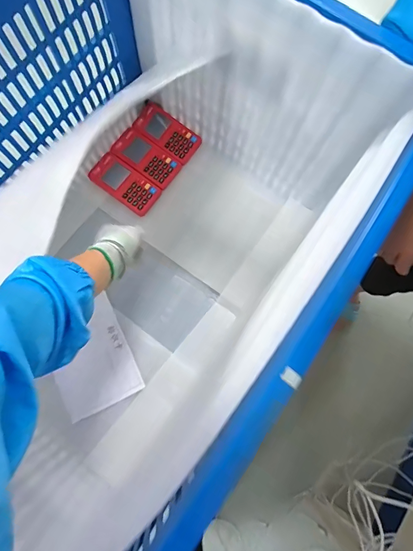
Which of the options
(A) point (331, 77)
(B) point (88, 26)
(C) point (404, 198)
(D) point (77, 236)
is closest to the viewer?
(C) point (404, 198)

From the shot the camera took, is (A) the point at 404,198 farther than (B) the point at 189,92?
No

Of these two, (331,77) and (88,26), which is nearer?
(331,77)

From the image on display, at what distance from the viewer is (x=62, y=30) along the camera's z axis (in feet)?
1.525

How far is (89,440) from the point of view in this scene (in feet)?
2.078

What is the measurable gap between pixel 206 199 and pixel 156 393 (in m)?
0.387

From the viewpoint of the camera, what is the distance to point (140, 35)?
57.5 cm

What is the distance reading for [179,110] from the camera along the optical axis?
0.720 m

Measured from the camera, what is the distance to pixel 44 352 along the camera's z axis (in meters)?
0.351

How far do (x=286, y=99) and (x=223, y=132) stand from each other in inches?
8.17

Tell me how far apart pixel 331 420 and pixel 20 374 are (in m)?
1.035

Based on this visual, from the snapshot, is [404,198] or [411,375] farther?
[411,375]

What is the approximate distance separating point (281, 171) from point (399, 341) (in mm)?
671

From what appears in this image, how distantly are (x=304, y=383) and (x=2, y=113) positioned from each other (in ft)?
3.513

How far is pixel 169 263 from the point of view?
704 mm

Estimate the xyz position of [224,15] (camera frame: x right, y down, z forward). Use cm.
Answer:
(2.3, -32.5, 43.3)

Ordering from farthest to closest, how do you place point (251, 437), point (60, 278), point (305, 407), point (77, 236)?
point (305, 407) > point (77, 236) > point (60, 278) > point (251, 437)

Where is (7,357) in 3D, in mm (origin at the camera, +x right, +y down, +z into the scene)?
(-158, 65, 287)

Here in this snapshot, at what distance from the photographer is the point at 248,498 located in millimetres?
1118

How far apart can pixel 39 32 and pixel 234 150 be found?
15.33 inches

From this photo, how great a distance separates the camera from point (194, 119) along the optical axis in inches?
28.13

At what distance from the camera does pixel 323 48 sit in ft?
1.296

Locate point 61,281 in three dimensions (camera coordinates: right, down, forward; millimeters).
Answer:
(-153, 6, 377)
